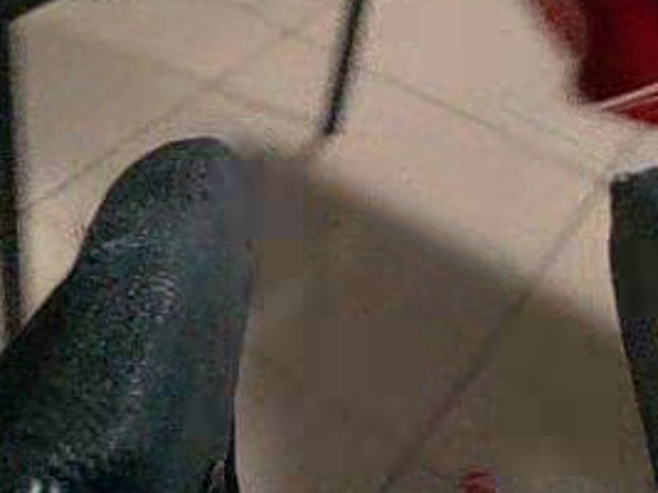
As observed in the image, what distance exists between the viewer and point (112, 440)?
0.06 metres

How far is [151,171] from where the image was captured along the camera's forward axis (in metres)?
0.09

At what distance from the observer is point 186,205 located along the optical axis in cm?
8.0

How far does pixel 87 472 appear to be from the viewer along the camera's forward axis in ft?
0.20

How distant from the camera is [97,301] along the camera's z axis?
72 millimetres

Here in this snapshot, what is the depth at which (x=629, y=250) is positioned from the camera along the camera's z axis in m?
0.09
